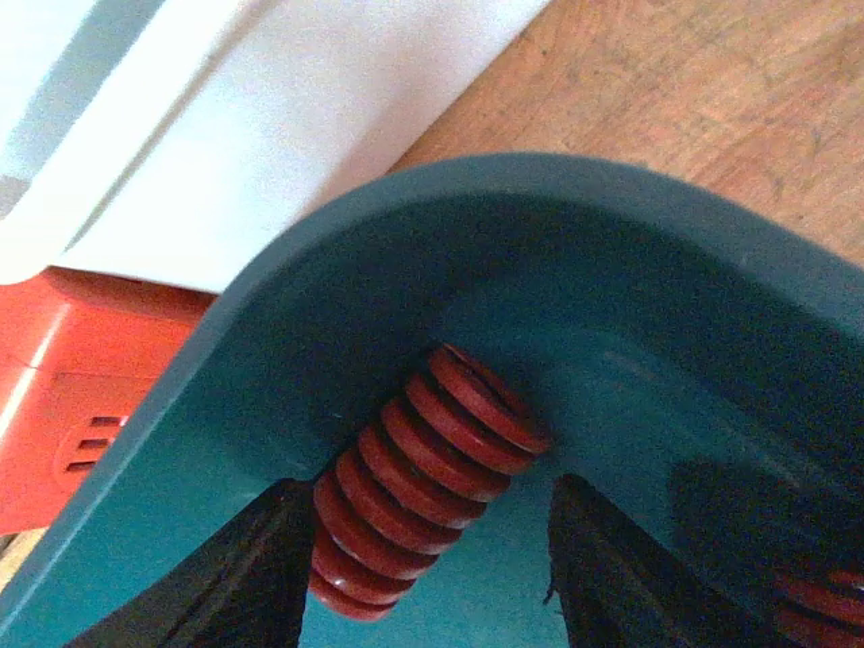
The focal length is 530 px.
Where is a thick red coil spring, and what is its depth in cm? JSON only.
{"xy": [421, 475], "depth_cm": 10.0}
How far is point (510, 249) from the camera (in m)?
0.07
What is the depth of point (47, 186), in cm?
8.9
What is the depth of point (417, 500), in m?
0.10
